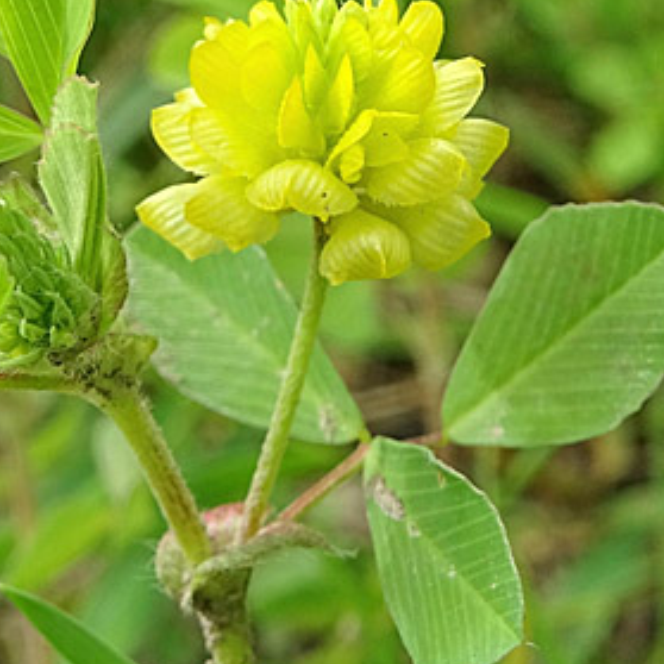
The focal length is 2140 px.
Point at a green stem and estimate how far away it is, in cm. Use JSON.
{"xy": [286, 396], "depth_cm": 6.7}
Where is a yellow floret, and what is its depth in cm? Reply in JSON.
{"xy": [329, 136], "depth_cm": 6.7}
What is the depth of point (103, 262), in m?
0.07
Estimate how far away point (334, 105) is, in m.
0.07
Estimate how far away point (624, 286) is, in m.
0.07
